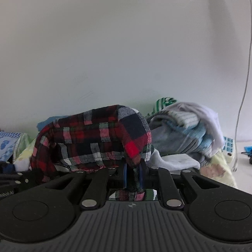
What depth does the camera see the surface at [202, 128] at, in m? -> 0.391 m
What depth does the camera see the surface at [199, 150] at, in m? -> 0.390 m
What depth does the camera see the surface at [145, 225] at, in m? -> 0.045 m
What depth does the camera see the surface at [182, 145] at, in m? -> 0.391 m
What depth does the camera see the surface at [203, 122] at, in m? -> 0.392 m
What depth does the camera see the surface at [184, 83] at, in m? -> 0.565 m
